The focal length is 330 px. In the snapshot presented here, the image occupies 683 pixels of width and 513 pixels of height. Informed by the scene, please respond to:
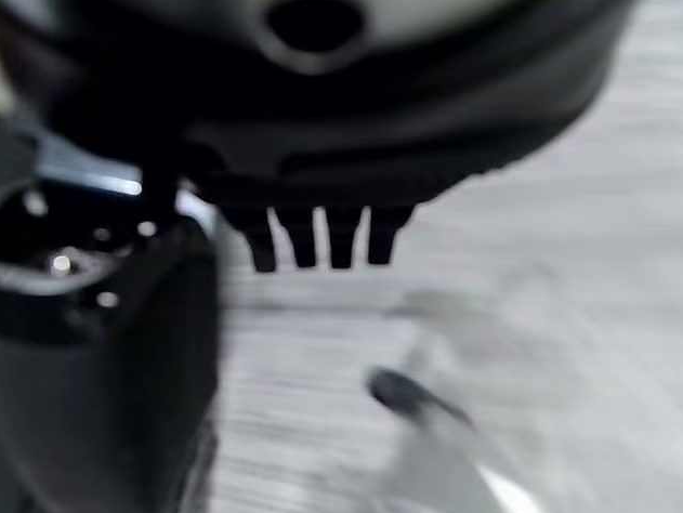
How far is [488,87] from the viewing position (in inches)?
2.09

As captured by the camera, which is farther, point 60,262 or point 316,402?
point 316,402

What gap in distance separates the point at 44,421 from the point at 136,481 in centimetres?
3.2

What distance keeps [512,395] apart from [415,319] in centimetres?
20.4

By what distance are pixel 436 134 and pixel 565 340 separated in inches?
23.97

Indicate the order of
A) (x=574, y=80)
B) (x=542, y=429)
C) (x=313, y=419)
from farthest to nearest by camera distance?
(x=313, y=419)
(x=542, y=429)
(x=574, y=80)

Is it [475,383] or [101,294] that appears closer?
[101,294]

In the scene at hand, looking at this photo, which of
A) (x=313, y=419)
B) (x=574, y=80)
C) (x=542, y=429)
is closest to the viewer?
(x=574, y=80)

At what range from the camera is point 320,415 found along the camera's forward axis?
673 millimetres

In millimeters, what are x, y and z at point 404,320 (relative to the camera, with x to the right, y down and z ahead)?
(125, 129, 644)

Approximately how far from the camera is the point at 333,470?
2.097 feet

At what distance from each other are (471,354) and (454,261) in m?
0.175

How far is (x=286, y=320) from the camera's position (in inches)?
29.73

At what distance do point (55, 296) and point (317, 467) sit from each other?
718 millimetres

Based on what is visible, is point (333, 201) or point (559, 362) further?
point (559, 362)

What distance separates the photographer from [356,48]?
47 millimetres

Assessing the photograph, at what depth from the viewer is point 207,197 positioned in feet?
0.247

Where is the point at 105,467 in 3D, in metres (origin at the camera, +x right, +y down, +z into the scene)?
(-0.067, 0.060, 0.090)

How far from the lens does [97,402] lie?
82 millimetres

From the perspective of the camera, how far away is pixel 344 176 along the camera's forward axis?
0.067 meters

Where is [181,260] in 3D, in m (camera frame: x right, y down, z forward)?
(-0.042, 0.001, 0.084)

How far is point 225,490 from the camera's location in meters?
0.687

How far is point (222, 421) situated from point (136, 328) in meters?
0.767
